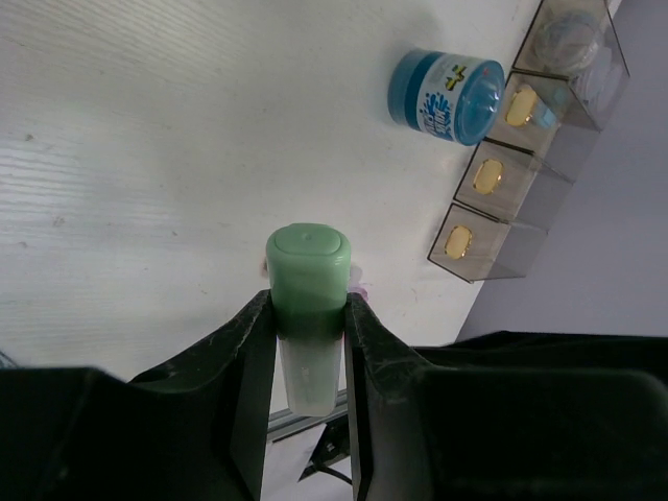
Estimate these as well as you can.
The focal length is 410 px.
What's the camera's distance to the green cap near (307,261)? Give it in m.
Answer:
0.111
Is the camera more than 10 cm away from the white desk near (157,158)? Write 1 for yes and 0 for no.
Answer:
1
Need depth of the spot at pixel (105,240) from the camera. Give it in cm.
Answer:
23.7
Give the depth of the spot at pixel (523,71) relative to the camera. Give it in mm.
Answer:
449
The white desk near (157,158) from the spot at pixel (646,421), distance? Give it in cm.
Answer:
24.8
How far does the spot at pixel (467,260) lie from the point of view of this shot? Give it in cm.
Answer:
48.5
